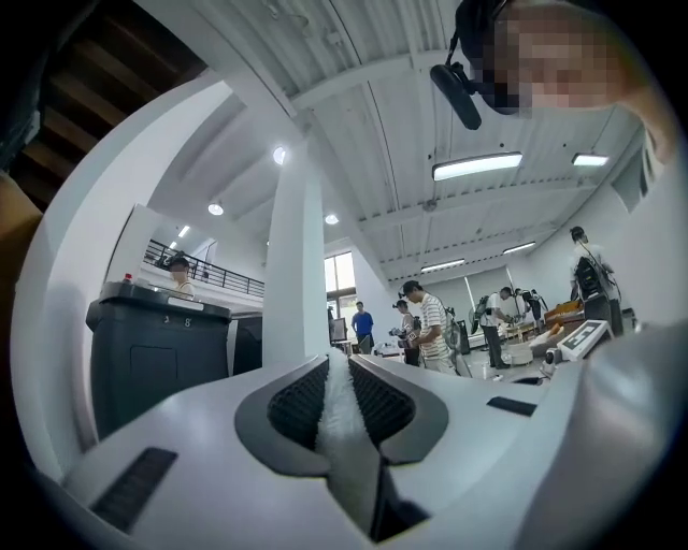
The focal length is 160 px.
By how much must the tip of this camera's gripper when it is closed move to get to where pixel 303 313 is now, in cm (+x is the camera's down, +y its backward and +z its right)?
(9.9, -50.8, -16.0)

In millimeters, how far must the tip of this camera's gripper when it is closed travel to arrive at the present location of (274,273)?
722

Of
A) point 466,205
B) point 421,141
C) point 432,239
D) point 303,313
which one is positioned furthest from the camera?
point 432,239

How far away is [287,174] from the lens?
100.1 centimetres

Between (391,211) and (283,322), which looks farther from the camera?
(391,211)

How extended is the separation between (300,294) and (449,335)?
1.562 meters

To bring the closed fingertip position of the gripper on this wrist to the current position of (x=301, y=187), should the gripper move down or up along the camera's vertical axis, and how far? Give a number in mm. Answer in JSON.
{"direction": "up", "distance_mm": 564}

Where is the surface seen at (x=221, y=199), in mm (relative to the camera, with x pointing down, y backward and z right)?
(-2473, -4337, -3956)

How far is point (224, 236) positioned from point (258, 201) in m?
1.982

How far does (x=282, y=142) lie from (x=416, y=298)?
6.585 feet

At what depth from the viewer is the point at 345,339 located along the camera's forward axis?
3.141 m

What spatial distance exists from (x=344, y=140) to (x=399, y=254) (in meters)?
3.070

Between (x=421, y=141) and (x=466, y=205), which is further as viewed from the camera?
(x=466, y=205)

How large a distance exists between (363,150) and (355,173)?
30.8 centimetres

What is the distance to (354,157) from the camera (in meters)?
1.556

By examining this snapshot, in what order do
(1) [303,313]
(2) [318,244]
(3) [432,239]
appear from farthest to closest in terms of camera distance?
(3) [432,239] → (2) [318,244] → (1) [303,313]

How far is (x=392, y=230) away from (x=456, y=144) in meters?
1.805

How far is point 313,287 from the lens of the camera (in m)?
0.727

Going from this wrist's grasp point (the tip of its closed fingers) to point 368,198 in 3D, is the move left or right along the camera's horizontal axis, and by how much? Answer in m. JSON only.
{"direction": "right", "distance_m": 0.354}

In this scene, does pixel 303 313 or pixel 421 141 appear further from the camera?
pixel 421 141

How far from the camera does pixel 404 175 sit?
181.3 centimetres

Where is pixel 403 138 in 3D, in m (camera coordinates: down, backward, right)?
(-1.425, -1.341, 0.636)

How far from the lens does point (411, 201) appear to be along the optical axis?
7.399 feet

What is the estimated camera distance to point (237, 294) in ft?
17.408

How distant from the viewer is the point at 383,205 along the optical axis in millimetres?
2333

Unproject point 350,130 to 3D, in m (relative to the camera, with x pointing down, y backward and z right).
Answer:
(-1.394, -1.266, 0.081)

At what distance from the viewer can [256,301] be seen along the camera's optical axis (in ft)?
19.732
